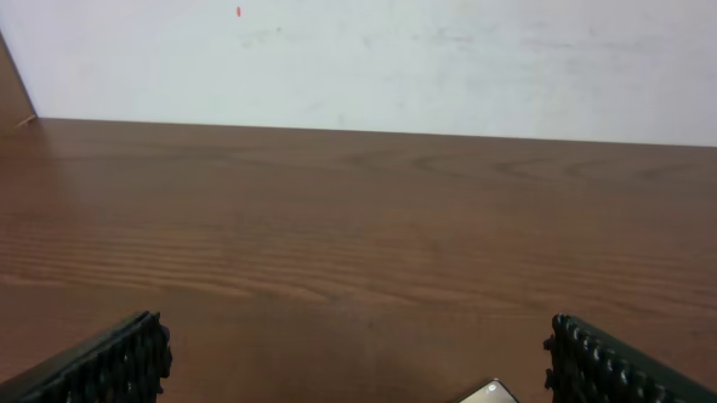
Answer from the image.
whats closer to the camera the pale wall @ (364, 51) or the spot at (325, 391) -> spot at (325, 391)
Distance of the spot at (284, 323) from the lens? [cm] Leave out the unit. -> 30.1
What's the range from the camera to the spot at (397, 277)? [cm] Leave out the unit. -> 34.6
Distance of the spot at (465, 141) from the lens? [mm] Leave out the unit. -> 590
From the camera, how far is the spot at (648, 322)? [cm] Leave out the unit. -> 30.7
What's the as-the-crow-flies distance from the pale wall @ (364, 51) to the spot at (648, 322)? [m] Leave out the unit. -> 0.451
